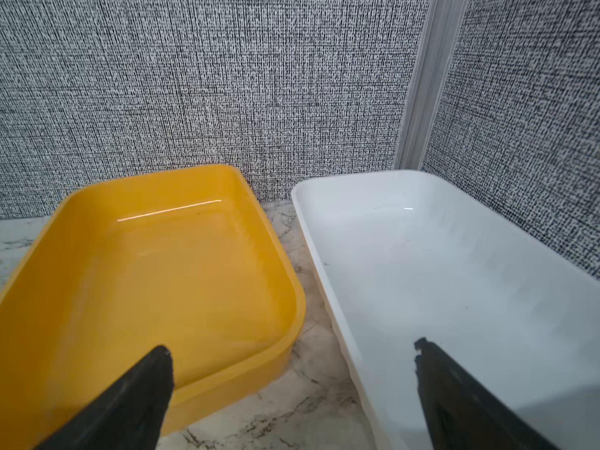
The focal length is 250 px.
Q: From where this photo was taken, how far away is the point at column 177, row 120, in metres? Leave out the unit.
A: 0.427
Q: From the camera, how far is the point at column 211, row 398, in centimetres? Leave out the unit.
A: 18.4
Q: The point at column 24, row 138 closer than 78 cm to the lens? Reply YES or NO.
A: YES
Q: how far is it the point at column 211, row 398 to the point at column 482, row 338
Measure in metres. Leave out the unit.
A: 0.270
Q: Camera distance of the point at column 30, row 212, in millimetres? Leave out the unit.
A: 463
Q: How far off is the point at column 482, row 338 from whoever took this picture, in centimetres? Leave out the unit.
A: 27.2
